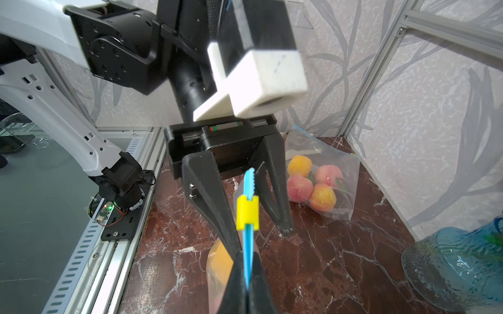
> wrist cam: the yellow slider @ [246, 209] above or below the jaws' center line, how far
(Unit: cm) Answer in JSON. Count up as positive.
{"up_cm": 2.8}
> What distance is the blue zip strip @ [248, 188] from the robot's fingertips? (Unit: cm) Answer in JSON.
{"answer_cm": 3.6}
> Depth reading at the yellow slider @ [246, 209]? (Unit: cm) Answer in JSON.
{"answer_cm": 8.7}
